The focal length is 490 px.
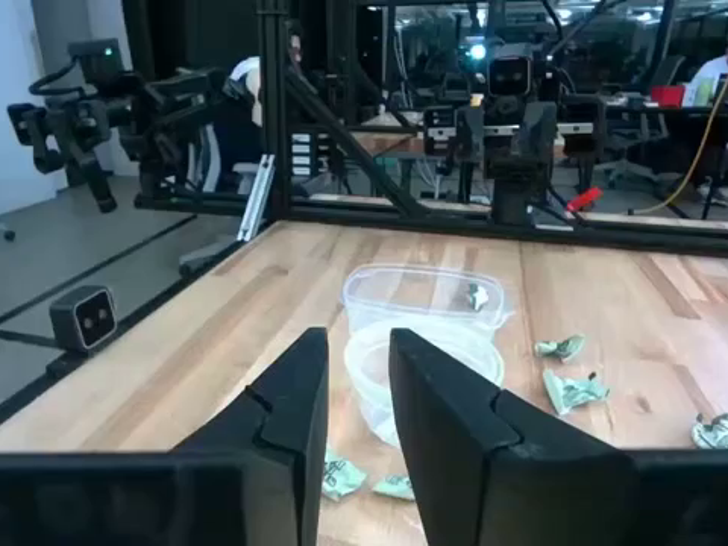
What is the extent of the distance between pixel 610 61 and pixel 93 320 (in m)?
4.306

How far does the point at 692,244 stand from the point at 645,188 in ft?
10.656

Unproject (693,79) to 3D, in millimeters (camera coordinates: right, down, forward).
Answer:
(2164, -1274, 3399)

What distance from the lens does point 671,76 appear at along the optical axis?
3.721 metres

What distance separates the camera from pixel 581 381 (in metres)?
0.394

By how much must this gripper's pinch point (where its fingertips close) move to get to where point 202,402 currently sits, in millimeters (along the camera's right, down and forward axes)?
(-123, 79, 251)

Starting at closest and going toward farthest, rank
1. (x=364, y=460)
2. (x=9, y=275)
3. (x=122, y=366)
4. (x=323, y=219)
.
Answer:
(x=364, y=460) → (x=122, y=366) → (x=323, y=219) → (x=9, y=275)

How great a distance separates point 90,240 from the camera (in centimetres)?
314.7

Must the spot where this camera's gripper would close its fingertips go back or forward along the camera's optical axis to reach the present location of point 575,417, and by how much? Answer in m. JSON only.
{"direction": "forward", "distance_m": 0.256}

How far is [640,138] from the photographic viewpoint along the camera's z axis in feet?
11.283

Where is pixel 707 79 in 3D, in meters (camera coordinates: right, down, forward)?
(2.216, -1.253, 3.351)

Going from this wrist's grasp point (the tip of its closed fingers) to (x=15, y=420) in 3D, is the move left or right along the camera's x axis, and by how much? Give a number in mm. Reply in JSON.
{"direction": "left", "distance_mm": 252}

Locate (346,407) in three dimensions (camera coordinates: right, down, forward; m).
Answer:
(-0.014, 0.100, 0.365)

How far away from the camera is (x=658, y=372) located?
16.68 inches

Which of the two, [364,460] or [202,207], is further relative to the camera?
[202,207]

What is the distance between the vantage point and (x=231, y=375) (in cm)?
39.5

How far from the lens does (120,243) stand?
312.5cm

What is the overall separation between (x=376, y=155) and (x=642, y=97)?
273.2 cm

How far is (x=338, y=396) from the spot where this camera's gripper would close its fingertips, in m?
0.278

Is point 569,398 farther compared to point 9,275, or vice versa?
point 9,275

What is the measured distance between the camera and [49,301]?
2345 millimetres

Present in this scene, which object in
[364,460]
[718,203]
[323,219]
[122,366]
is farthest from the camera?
[718,203]

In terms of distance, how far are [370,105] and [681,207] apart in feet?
7.915

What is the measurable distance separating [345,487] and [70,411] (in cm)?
21.3

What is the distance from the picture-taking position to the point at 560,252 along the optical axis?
67.9cm

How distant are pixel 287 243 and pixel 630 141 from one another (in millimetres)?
3444

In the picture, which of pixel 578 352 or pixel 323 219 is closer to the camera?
pixel 578 352
